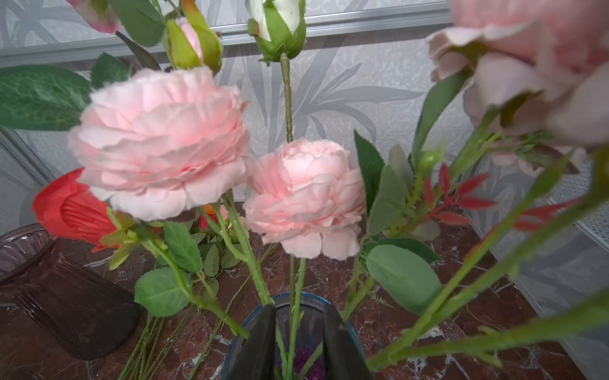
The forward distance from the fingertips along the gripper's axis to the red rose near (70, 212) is 53 mm.
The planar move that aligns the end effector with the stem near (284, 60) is 7 mm to the left and 98 mm up.
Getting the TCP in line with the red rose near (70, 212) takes 139 mm to the left and 17 mm up.
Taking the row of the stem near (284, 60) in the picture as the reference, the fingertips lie below it.
